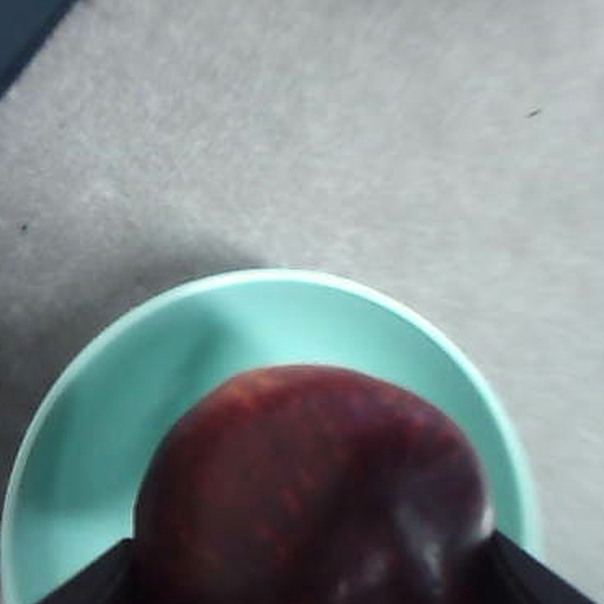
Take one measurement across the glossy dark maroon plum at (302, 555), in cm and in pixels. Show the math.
True span ≈ 5.0 cm
Edges: (137, 555), (480, 555)
Span in pixels = 480 − 137 = 343 px
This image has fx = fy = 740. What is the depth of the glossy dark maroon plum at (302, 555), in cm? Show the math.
Distance = focal length × true span / span in pixels = 740 × 5.0 / 343 = 10.8 cm
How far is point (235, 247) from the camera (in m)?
0.23
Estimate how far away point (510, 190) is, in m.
0.26
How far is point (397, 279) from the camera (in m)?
0.25
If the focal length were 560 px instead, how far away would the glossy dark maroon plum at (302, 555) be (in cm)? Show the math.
Distance = focal length × true span / span in pixels = 560 × 5.0 / 343 = 8.2 cm
